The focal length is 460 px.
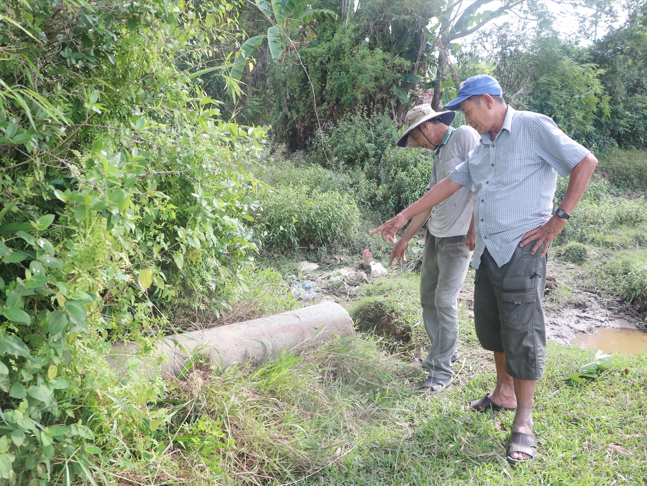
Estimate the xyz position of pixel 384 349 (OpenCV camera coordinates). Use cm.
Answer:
(53, 92, 403)

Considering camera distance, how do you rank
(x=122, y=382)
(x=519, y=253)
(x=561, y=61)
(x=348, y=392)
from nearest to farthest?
1. (x=122, y=382)
2. (x=519, y=253)
3. (x=348, y=392)
4. (x=561, y=61)

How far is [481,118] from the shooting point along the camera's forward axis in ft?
8.99

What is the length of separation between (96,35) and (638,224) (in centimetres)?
859

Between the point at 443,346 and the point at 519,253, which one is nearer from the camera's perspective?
the point at 519,253

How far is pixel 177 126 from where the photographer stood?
9.44 ft

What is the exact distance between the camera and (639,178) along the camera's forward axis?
11580mm

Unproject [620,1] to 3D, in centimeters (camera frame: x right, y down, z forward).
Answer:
(846, -687, 1327)

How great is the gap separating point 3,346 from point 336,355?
229 centimetres

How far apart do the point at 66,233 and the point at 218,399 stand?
1.18 metres

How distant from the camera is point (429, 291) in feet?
12.0

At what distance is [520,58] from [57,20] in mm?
12556

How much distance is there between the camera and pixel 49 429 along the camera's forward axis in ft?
5.45

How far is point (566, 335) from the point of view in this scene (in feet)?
15.3

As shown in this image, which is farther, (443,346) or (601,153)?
(601,153)

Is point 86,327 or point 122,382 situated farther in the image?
point 122,382

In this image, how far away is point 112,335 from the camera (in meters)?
2.25

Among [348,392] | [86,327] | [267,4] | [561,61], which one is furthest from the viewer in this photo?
[561,61]

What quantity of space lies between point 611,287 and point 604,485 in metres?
3.92

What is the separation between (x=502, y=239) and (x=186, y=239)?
182cm

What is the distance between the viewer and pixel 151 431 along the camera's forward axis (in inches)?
86.2

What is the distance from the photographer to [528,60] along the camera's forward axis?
11892 millimetres

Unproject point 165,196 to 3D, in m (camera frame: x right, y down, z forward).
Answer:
(-0.79, -0.23, 2.32)
